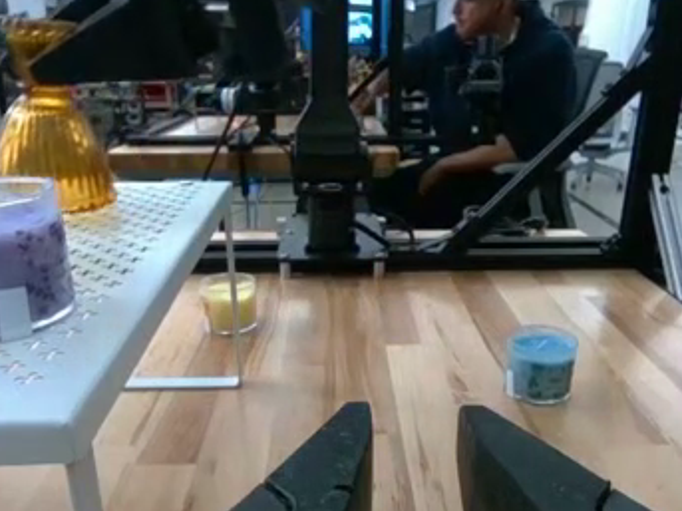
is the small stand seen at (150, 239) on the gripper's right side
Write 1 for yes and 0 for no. 0
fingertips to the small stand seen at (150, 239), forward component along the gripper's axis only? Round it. 21 centimetres
